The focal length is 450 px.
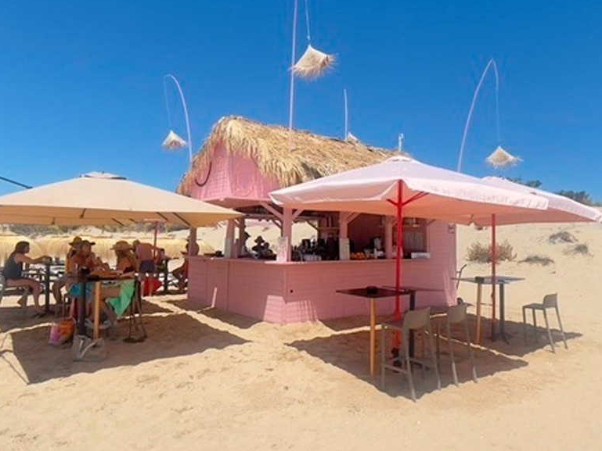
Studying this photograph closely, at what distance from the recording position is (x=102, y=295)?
6.04 meters

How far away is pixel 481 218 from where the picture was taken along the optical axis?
8.71 m

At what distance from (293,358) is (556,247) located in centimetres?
1697

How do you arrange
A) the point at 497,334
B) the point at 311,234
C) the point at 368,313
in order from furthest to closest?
the point at 311,234 > the point at 368,313 > the point at 497,334

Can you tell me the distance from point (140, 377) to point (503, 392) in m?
3.96

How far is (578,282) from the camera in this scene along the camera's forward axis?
14.7 m

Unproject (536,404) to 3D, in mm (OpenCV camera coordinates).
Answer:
(2299, 1750, 4621)

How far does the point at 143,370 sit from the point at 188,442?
1.99 m

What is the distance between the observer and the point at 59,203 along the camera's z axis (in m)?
4.98

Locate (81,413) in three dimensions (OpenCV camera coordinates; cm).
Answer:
(-204, 173, 410)

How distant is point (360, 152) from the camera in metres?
11.3

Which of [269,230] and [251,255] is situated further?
[269,230]

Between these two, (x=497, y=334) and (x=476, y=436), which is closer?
(x=476, y=436)

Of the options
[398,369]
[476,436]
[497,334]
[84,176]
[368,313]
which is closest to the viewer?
[476,436]

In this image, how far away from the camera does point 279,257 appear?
801 cm

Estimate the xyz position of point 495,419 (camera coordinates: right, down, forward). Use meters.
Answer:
(1.72, 1.73, 4.19)

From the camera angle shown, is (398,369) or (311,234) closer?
(398,369)

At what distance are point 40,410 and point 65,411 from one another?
9.7 inches

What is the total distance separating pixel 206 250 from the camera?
13.1m

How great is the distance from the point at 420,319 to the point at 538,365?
2.28 meters

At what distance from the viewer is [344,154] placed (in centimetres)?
1053

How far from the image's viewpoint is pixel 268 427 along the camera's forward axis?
3930 millimetres

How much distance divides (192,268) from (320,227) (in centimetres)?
316
